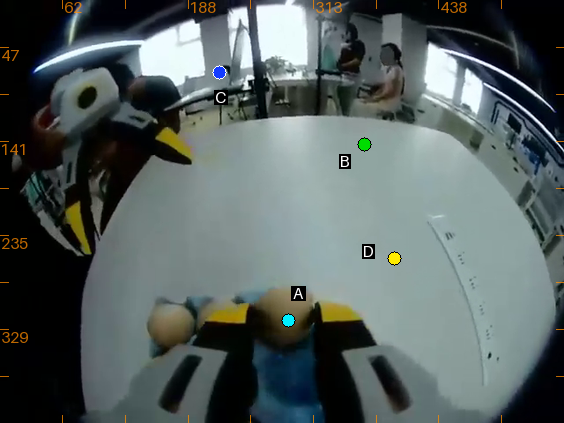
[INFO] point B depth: 38 centimeters.
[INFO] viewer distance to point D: 19 centimeters.
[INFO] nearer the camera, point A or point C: Point A.
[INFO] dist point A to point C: 431 centimeters.
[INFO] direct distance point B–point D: 30 centimeters.
